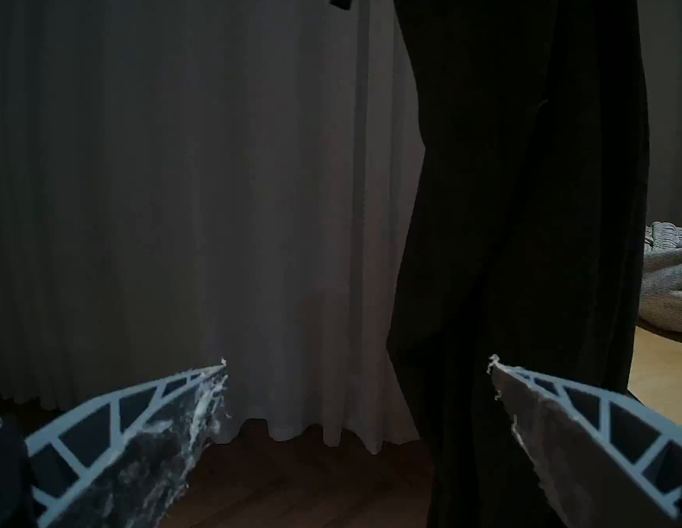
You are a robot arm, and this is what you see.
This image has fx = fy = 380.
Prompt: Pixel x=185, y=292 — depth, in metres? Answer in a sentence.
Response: Pixel x=185, y=292 appears at a camera distance of 1.112 m.

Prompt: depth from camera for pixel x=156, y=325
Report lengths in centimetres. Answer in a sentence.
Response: The distance between the lens and pixel x=156, y=325 is 115.4 cm.

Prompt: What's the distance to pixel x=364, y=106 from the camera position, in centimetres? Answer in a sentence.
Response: Along the camera's viewing axis, pixel x=364, y=106 is 96.4 cm out.

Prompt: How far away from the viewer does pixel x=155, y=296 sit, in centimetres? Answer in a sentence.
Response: The distance between the lens and pixel x=155, y=296 is 112.8 cm.

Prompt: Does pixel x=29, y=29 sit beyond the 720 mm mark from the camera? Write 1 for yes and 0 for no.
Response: 1

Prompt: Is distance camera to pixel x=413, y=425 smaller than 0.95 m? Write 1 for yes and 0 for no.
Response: 0

